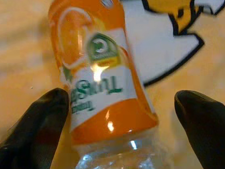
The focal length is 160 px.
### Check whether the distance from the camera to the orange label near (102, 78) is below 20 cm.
yes

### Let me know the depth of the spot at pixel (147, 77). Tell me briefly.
Estimated at 13.8 cm.

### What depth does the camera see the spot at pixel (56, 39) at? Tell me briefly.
Approximately 10.5 cm.

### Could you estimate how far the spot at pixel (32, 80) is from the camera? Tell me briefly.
About 11.9 cm from the camera.

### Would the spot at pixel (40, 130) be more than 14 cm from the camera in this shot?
no

